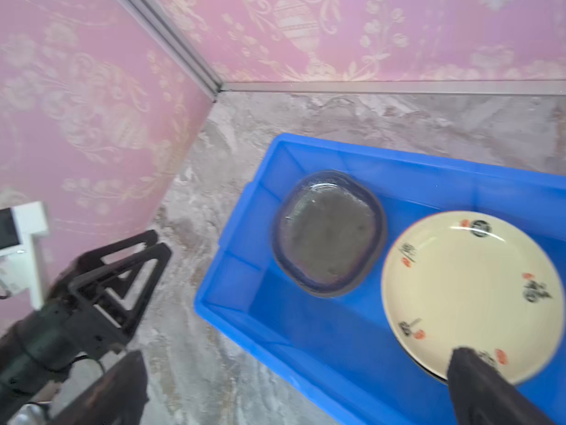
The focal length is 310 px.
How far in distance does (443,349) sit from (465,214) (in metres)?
0.13

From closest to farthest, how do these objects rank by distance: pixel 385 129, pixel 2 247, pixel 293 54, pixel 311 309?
pixel 2 247
pixel 311 309
pixel 385 129
pixel 293 54

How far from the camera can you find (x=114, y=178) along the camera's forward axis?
0.66 m

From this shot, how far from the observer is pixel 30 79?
51.8 centimetres

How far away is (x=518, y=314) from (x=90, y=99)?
72.0cm

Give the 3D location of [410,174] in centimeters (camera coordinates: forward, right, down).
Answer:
(33.6, 14.1, -4.0)

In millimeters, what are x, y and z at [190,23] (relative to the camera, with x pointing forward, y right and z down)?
(620, -190, -362)

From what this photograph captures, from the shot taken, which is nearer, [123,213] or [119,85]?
[119,85]

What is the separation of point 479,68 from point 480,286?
0.29 metres

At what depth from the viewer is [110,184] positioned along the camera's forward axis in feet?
2.15

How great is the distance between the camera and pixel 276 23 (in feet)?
1.68

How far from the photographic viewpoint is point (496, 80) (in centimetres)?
41.1

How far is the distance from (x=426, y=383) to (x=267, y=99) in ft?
1.73

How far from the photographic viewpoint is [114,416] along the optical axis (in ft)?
0.28

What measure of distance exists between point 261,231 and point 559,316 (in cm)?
32.5

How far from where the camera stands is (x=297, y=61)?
1.889 feet

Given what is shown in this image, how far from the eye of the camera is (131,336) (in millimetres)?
280

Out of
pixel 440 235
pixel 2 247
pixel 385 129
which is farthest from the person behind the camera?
pixel 385 129

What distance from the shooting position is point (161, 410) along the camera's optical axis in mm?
470

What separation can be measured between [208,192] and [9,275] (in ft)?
1.16

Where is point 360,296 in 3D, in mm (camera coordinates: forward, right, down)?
(385, 97, 95)

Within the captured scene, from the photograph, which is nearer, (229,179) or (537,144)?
(537,144)

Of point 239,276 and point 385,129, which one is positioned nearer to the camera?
point 239,276
